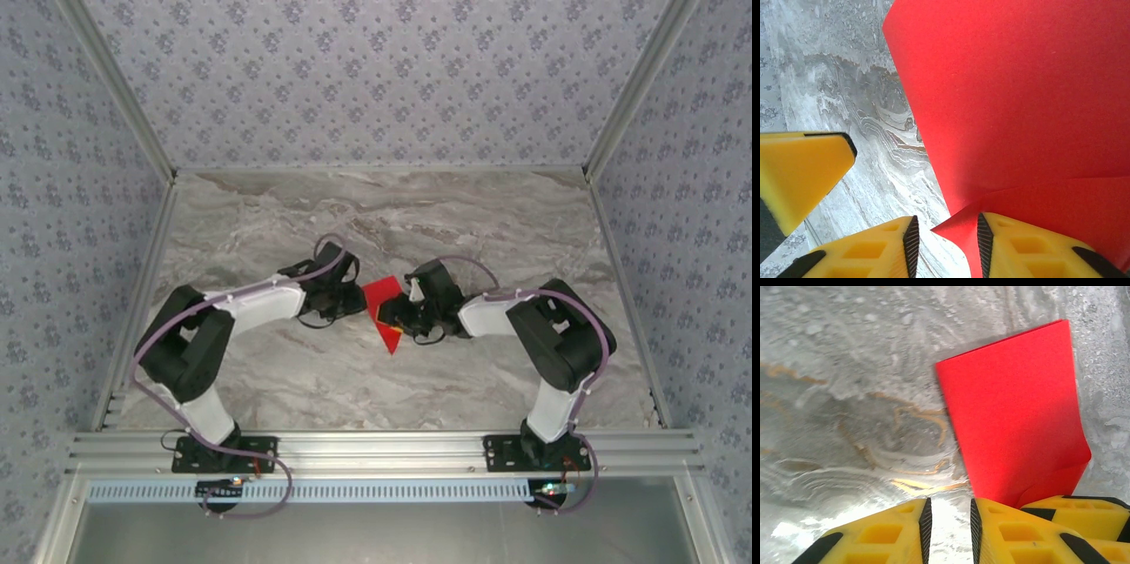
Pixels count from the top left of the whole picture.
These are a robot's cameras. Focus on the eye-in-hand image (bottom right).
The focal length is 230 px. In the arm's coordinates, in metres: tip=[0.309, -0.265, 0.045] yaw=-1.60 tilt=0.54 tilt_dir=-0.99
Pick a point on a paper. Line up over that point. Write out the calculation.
Paper: at (1014, 413)
Going straight down, the gripper lands at: (925, 484)
Offset right in the image ≈ 0.056 m
Offset up in the image ≈ 0.035 m
Image right, in the arm's axes = (cos(yaw), sin(yaw)) = (cos(-1.60), sin(-1.60)) = (-0.029, -1.000)
Image up, in the arm's axes = (-sin(yaw), cos(yaw)) = (1.000, -0.029)
Move = offset right * image right + offset up * image up = 0.056 * (-0.029, -1.000) + 0.035 * (1.000, -0.029) = (0.033, -0.057) m
Target = tip + move = (0.309, -0.265) + (0.033, -0.057) = (0.342, -0.322) m
Length of the move = sqrt(0.033^2 + (-0.057)^2) = 0.066 m
Already lined up (within 0.02 m)? 0.066 >= 0.02, so no
